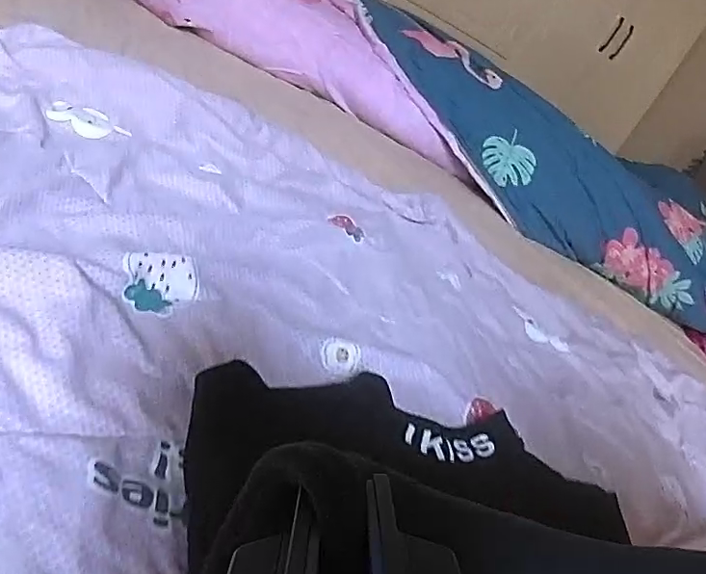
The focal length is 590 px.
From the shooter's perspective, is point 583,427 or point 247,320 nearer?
point 247,320

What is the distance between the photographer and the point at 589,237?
3.802 ft

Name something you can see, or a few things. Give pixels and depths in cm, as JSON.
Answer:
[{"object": "black shirt", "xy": [419, 453], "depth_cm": 41.0}]

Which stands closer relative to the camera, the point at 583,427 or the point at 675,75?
the point at 583,427

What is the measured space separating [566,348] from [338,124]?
58.4 centimetres

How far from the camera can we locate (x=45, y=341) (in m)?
0.304

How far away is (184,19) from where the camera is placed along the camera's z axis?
1.077m

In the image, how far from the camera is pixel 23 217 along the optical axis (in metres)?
0.374

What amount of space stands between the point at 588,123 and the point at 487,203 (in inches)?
80.80

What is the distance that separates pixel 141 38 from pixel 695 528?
1082 millimetres

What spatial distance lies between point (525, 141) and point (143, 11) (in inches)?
32.21

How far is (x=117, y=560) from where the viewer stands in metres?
0.237

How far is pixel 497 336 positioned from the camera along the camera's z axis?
2.157ft

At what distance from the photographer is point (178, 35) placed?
1.040 meters

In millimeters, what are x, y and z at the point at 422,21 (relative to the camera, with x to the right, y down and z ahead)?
(161, -619, 1277)

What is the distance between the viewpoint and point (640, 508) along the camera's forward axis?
52.9cm

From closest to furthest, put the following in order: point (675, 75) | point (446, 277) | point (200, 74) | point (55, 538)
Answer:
1. point (55, 538)
2. point (446, 277)
3. point (200, 74)
4. point (675, 75)

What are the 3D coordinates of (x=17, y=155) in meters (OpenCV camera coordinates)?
(-0.274, -0.116, 0.427)
